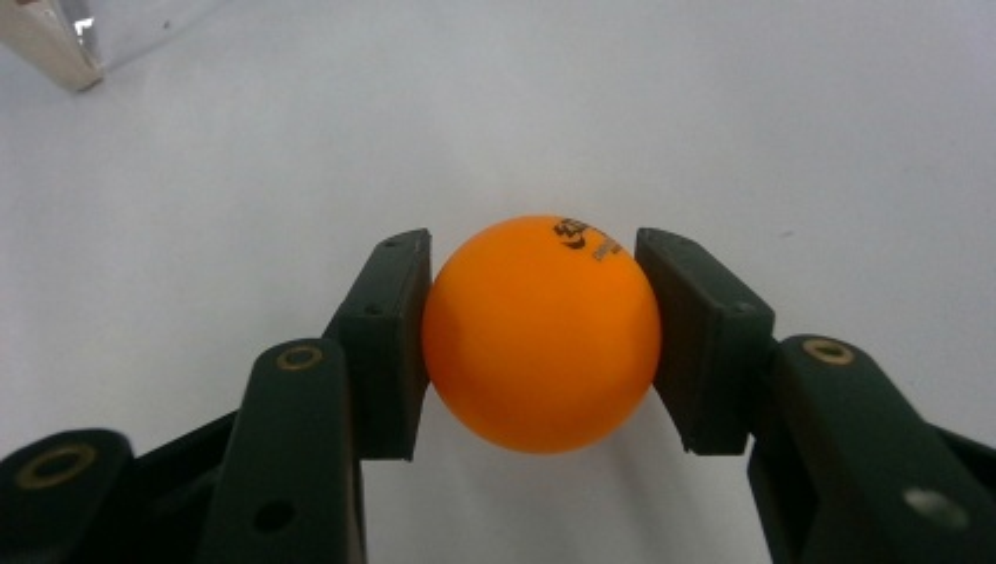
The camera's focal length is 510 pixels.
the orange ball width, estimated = 4.0 cm
